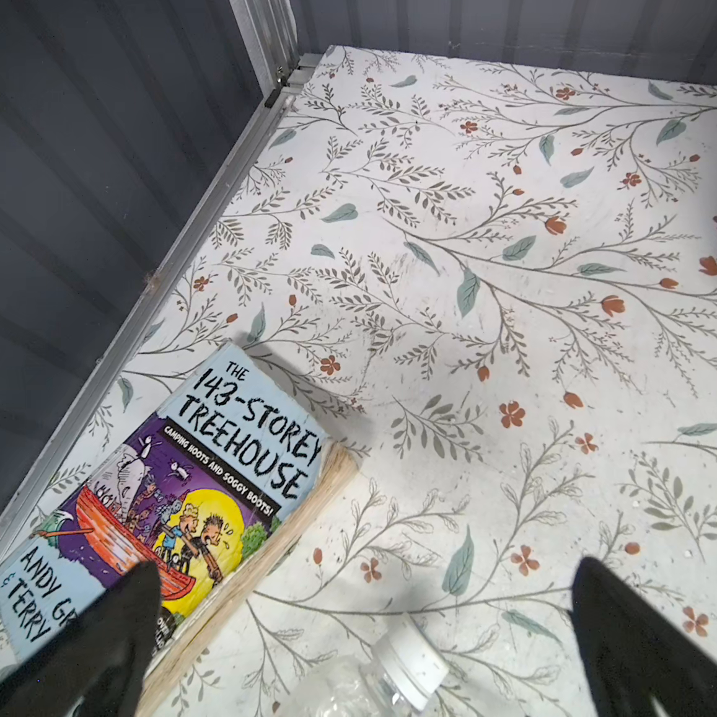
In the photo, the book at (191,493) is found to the left of the gripper.
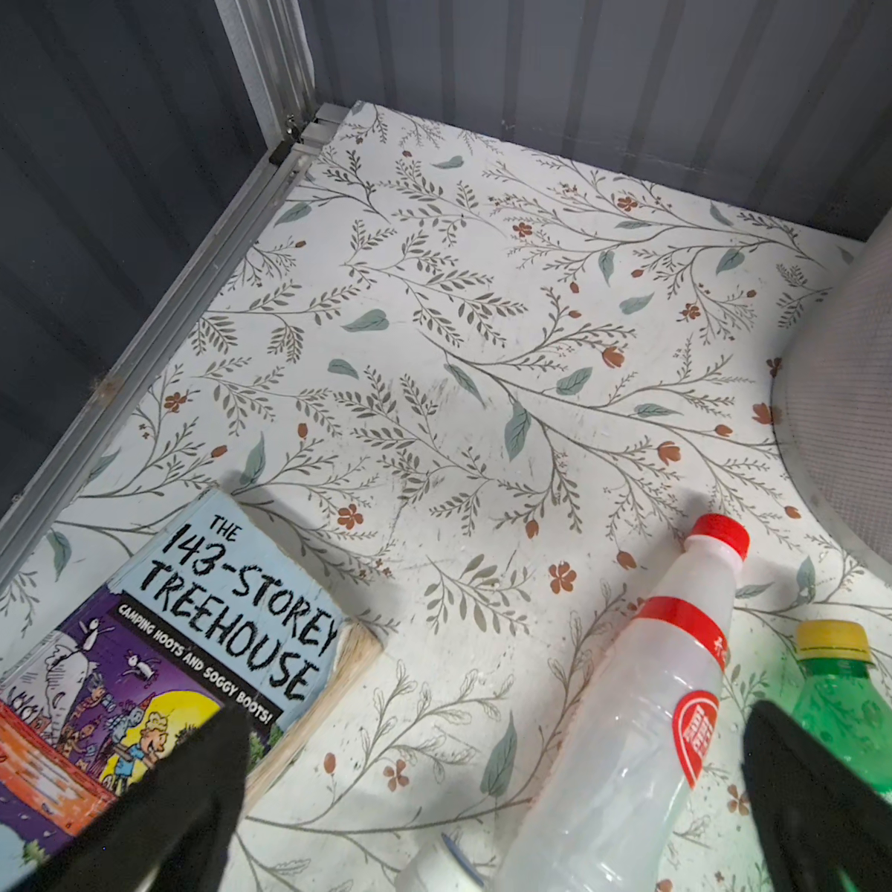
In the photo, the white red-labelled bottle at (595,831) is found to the right of the gripper.
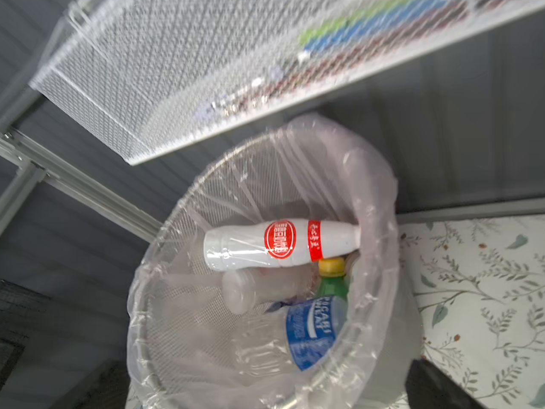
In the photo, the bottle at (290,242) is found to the right of the gripper.
